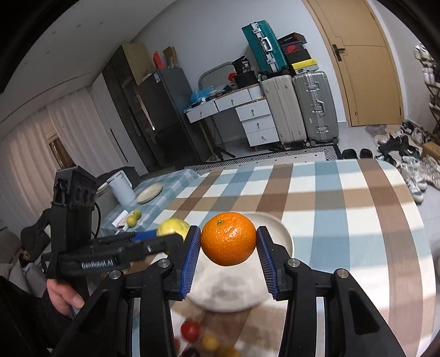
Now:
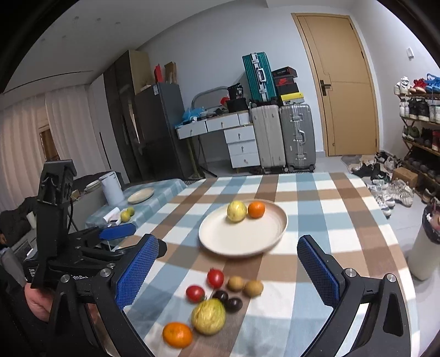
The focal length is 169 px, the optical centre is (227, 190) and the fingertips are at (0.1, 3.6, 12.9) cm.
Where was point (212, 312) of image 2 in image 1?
out of view
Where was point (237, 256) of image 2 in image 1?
[217, 310]
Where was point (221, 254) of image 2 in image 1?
[200, 305]
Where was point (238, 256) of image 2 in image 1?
[218, 310]
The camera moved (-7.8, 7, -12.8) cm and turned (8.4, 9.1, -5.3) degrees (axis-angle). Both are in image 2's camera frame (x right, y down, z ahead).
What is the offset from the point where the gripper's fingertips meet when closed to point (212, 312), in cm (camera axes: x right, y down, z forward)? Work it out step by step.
Match in image 1: out of view, so can't triangulate
Depth ≈ 17.4 cm
Right of the camera ≈ -1.8 cm
Down from the camera ≈ 15.6 cm
From the fingertips = (right, down, depth) − fingertips = (-1.8, 15.6, 17.4) − (0.1, 3.6, 12.9) = (-1.9, 12.0, 4.5) cm
Between the fingers? no
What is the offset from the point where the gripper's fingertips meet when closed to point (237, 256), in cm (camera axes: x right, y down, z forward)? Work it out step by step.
Match in image 1: (217, 310)
Lens distortion: too large to triangulate
Depth ≈ 29.4 cm
Right of the camera ≈ 1.9 cm
Down from the camera ≈ 12.3 cm
From the fingertips = (right, down, depth) − fingertips = (1.9, 12.3, 29.4) − (0.1, 3.6, 12.9) = (1.8, 8.7, 16.5) cm
Between the fingers? no
